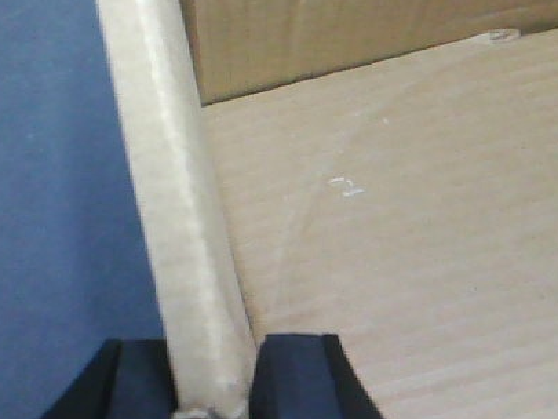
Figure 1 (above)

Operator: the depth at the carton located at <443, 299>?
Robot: 29 centimeters.
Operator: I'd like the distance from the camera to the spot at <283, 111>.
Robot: 33 centimeters.
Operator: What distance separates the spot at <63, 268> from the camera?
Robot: 47 centimeters.
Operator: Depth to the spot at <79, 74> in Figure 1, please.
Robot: 54 centimeters.
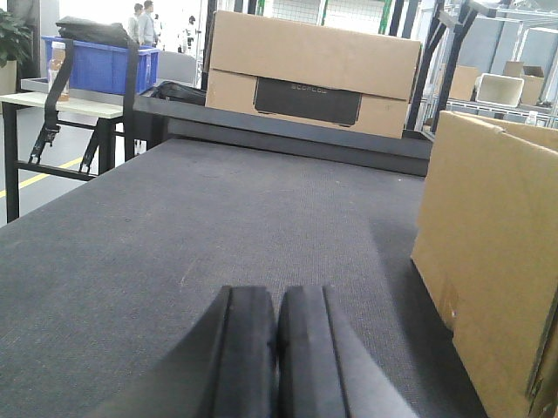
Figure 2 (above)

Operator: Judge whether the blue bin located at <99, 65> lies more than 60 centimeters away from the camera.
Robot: Yes.
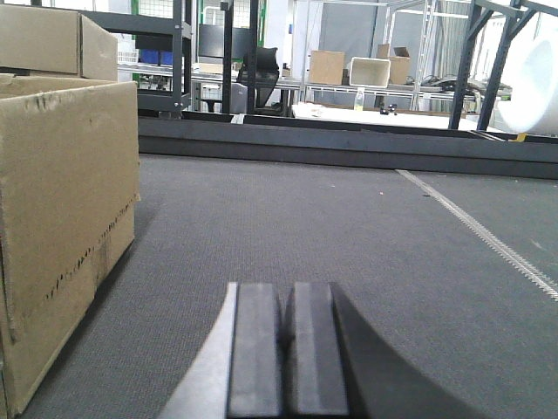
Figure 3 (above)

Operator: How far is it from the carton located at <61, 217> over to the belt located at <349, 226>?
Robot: 43 centimeters.
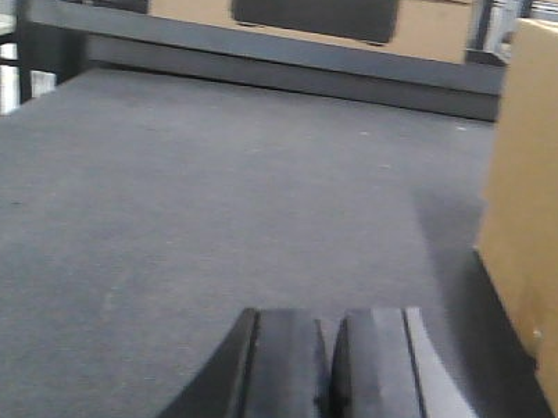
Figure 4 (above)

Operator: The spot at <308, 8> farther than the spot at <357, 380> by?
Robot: 96 centimeters.
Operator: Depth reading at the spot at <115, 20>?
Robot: 103 centimeters.
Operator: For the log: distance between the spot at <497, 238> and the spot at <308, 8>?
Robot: 64 centimeters.
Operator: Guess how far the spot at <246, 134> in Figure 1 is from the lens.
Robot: 33 centimeters.
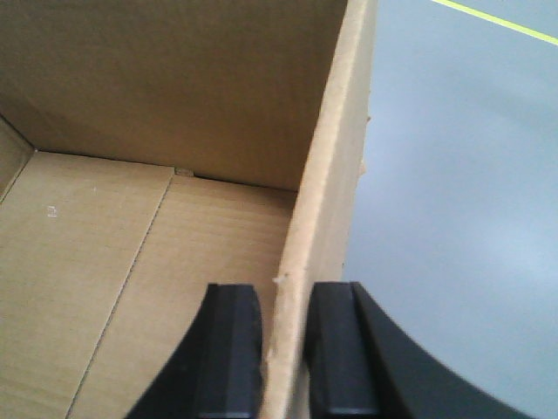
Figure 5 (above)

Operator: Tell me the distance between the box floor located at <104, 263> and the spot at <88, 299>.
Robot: 3 centimeters.
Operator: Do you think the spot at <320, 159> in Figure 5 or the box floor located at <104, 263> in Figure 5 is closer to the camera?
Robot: The spot at <320, 159> in Figure 5.
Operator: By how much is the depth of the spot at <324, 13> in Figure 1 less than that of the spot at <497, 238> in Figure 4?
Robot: 22 centimeters.
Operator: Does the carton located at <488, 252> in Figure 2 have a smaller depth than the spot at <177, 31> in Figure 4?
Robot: Yes.
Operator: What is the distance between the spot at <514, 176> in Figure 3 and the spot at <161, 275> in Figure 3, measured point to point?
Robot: 93 centimeters.
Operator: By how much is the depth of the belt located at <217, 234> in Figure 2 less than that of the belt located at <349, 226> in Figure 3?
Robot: 10 centimeters.
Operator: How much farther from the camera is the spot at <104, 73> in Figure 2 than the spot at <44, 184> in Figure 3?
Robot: 123 centimeters.
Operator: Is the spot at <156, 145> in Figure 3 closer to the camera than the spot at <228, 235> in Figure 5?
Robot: No.
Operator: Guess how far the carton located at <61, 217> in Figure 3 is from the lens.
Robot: 32 centimeters.
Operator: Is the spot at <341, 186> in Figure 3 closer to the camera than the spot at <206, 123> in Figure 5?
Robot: No.
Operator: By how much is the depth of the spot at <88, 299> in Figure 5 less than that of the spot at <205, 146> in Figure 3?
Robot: 68 centimeters.
